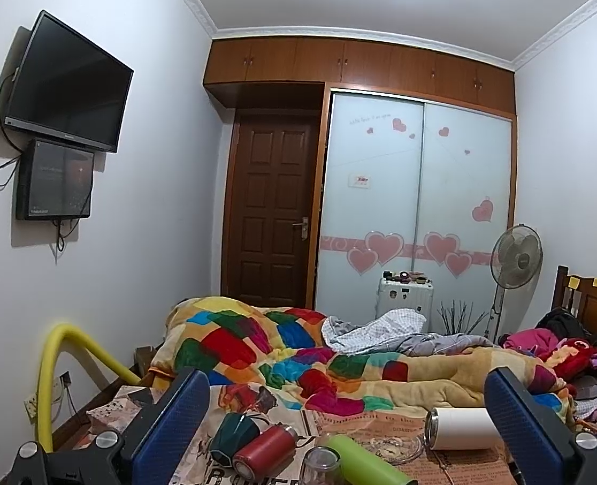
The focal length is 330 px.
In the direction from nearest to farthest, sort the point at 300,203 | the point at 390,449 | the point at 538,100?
the point at 390,449 < the point at 538,100 < the point at 300,203

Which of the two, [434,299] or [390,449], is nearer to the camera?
[390,449]

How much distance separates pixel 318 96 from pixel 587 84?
6.746ft

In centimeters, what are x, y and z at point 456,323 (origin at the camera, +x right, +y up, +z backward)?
(119.6, -60.3, -224.1)

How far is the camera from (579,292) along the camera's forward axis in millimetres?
1235

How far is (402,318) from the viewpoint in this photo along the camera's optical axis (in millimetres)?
1277

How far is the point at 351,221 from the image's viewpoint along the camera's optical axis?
2.379 meters

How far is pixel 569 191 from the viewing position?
4.757 ft

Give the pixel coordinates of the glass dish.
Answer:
(395, 447)

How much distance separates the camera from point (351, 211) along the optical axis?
2377 mm

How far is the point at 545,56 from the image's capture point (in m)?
1.581

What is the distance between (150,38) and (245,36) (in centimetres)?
104.3

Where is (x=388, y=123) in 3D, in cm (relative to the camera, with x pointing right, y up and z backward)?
(64.5, 91.1, -230.5)

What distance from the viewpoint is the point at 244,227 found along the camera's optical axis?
10.160ft

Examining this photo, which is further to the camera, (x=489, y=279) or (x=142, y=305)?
(x=489, y=279)

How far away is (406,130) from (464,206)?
0.724 metres

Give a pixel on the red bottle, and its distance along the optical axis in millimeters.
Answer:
(263, 450), 448 millimeters

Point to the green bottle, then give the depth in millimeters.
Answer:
[369, 470], 392 millimeters

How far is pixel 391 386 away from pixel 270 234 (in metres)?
2.305

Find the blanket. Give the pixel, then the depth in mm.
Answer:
(346, 360), 1048 mm

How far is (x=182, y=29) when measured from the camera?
185.6 cm
